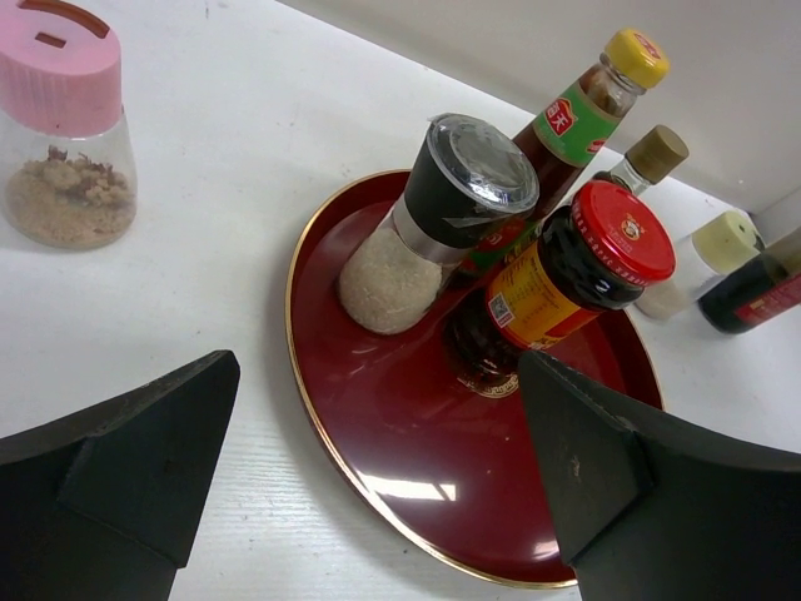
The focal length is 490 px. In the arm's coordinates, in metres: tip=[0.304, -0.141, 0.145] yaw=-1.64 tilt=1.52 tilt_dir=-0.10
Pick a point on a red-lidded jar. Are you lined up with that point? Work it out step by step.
Red-lidded jar: pixel (602, 249)
Going straight down, the gripper lands at: (264, 478)
Error right in the picture ~ 0.117 m
Error up in the picture ~ 0.089 m
Picture right, in the arm's axes = (cos(yaw), sin(yaw)) = (cos(-1.64), sin(-1.64)) = (-0.069, -0.998)
Picture up, in the arm's axes = (-sin(yaw), cos(yaw)) = (0.998, -0.069)
Move = error right * picture right + error up * picture up = 0.117 * (-0.069, -0.998) + 0.089 * (0.998, -0.069) = (0.081, -0.123) m
New position = tip + move = (0.304, -0.141) + (0.081, -0.123) = (0.385, -0.264) m
Distance to move = sqrt(0.081**2 + (-0.123)**2) = 0.147 m
Lined up (within 0.02 m)? 0.147 >= 0.02, so no
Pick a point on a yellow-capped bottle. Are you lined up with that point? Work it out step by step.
Yellow-capped bottle: pixel (560, 143)
Going straight down, the gripper lands at: (264, 478)
Error right in the picture ~ 0.104 m
Error up in the picture ~ 0.160 m
Picture right, in the arm's axes = (cos(yaw), sin(yaw)) = (cos(-1.64), sin(-1.64)) = (-0.069, -0.998)
Picture up, in the arm's axes = (-sin(yaw), cos(yaw)) = (0.998, -0.069)
Move = error right * picture right + error up * picture up = 0.104 * (-0.069, -0.998) + 0.160 * (0.998, -0.069) = (0.153, -0.115) m
New position = tip + move = (0.304, -0.141) + (0.153, -0.115) = (0.457, -0.256) m
Distance to move = sqrt(0.153**2 + (-0.115)**2) = 0.191 m
Lined up (within 0.02 m)? 0.191 >= 0.02, so no
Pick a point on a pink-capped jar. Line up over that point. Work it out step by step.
Pink-capped jar: pixel (68, 169)
Going straight down, the gripper lands at: (264, 478)
Error right in the picture ~ -0.124 m
Error up in the picture ~ 0.105 m
Picture right, in the arm's axes = (cos(yaw), sin(yaw)) = (cos(-1.64), sin(-1.64)) = (-0.069, -0.998)
Picture up, in the arm's axes = (-sin(yaw), cos(yaw)) = (0.998, -0.069)
Move = error right * picture right + error up * picture up = -0.124 * (-0.069, -0.998) + 0.105 * (0.998, -0.069) = (0.113, 0.117) m
New position = tip + move = (0.304, -0.141) + (0.113, 0.117) = (0.417, -0.024) m
Distance to move = sqrt(0.113**2 + 0.117**2) = 0.163 m
Lined up to begin with (within 0.02 m)? 0.163 >= 0.02, so no
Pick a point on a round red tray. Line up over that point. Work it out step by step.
Round red tray: pixel (438, 456)
Going straight down, the gripper lands at: (264, 478)
Error right in the picture ~ 0.101 m
Error up in the picture ~ 0.025 m
Picture right, in the arm's axes = (cos(yaw), sin(yaw)) = (cos(-1.64), sin(-1.64)) = (-0.069, -0.998)
Picture up, in the arm's axes = (-sin(yaw), cos(yaw)) = (0.998, -0.069)
Move = error right * picture right + error up * picture up = 0.101 * (-0.069, -0.998) + 0.025 * (0.998, -0.069) = (0.018, -0.103) m
New position = tip + move = (0.304, -0.141) + (0.018, -0.103) = (0.322, -0.244) m
Distance to move = sqrt(0.018**2 + (-0.103)**2) = 0.105 m
Lined up to begin with (within 0.02 m)? 0.105 >= 0.02, so no
